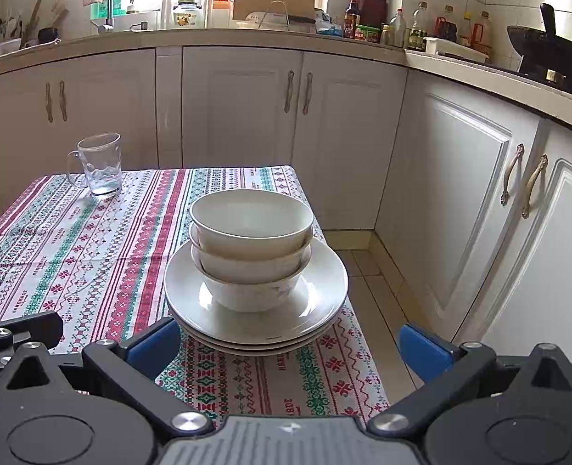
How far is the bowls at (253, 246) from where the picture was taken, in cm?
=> 26.0
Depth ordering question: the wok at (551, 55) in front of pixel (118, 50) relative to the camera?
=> Yes
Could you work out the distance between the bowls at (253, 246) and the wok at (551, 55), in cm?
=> 90.6
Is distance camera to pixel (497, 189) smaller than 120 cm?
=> Yes
